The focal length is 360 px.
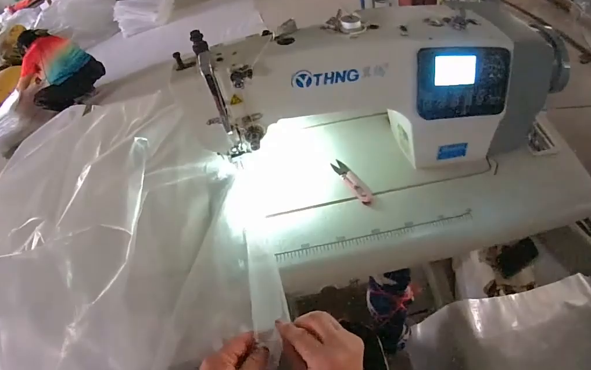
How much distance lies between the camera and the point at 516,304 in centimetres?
67.8

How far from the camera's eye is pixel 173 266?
0.452 m

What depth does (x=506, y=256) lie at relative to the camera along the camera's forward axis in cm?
92.3

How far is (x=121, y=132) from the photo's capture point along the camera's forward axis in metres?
0.650

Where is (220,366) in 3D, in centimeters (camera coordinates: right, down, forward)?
(-6.8, 17.4, 30.6)

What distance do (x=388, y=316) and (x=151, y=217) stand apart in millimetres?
446

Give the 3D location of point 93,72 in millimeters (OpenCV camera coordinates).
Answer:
(-1353, -847, 2123)

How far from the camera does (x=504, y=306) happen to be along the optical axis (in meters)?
0.677

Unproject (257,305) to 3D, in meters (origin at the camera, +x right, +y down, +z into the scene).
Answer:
(-0.042, 0.138, 0.393)

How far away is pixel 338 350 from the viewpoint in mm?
314

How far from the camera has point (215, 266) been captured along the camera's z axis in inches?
17.82

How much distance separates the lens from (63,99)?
82.12 inches

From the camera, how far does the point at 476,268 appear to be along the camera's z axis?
947mm
